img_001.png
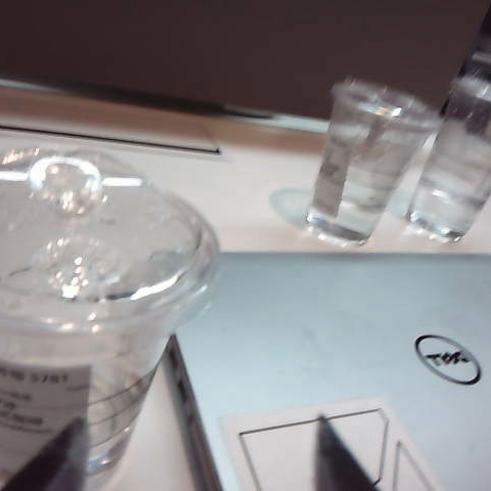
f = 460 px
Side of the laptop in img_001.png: right.
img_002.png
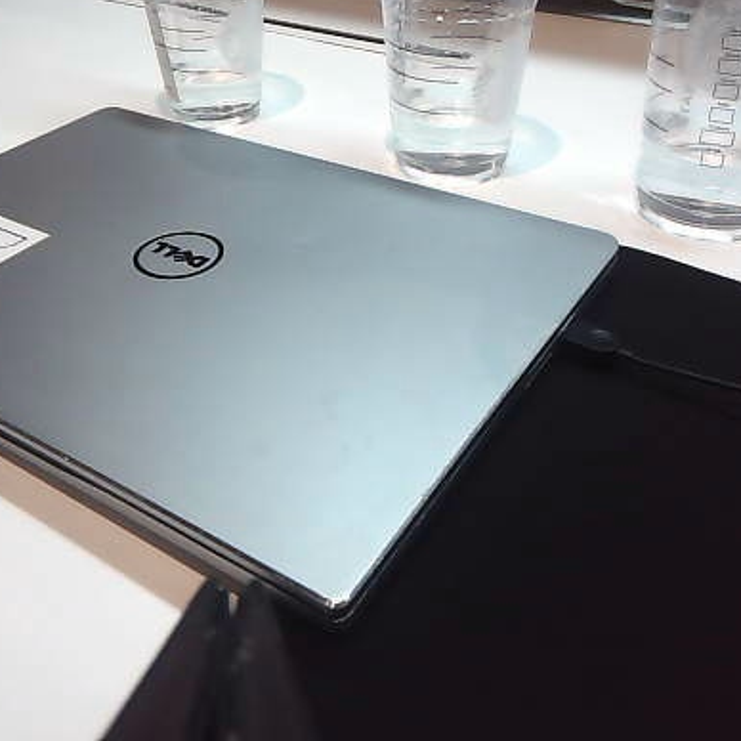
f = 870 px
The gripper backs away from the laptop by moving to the right.
